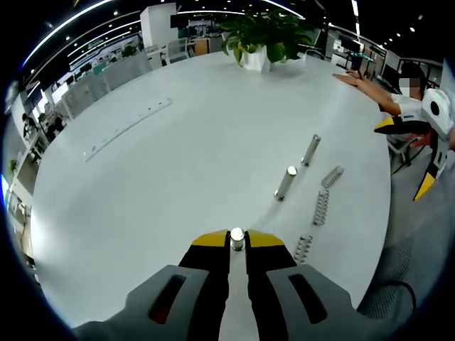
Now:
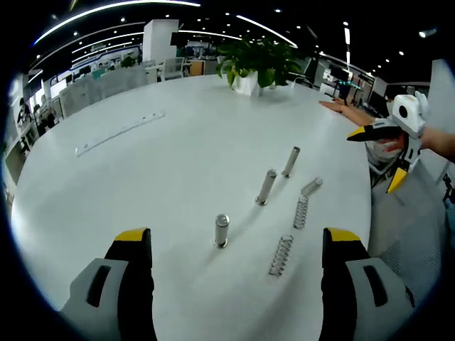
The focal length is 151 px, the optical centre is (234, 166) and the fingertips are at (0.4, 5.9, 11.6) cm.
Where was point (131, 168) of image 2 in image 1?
[142, 167]
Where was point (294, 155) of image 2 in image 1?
[314, 144]
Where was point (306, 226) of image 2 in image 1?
[326, 222]
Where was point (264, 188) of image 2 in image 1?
[283, 185]
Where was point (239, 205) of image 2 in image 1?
[258, 202]
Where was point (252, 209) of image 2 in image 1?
[271, 205]
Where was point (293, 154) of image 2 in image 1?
[313, 143]
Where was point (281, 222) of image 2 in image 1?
[301, 219]
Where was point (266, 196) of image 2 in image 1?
[285, 192]
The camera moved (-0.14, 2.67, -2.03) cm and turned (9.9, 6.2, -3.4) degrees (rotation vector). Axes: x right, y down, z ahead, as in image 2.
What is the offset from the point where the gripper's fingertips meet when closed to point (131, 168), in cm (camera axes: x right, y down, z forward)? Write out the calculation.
Same point in image 1: (142, 167)
Lens distortion: large, but it mostly cancels out here
With the camera's turn undone = (142, 167) rotated by (-9.9, -6.2, 3.4) degrees = (116, 188)
Parallax in y = 188 - 168 = 20 px
Pixels from centre = 188 - 166 = 22 px
Depth = (focal length * move down - pixels from centre * move ahead) / parallax = (151 * 2.67 - 22 * (-2.03)) / 20 = (403.17 - (-44.66)) / 20 = 447.83 / 20 = 22.4 cm
Right of the camera ~ -18.4 cm
Down from the camera ~ 0.5 cm
Offset = (right, down, depth) - fingertips = (-18.4, 0.5, 22.4) - (0.4, 5.9, 11.6) = (-18.8, -5.4, 10.8) cm
Is that point where the fingertips would close? no
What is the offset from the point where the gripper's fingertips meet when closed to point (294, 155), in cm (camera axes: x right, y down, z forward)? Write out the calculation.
Same point in image 1: (314, 144)
Lens distortion: too large to triangulate
Depth by eye ~ 22.4 cm
Right of the camera ~ 9.5 cm
Down from the camera ~ -1.6 cm
Offset = (right, down, depth) - fingertips = (9.5, -1.6, 22.4) - (0.4, 5.9, 11.6) = (9.1, -7.5, 10.8) cm
Is that point where the fingertips would close? no
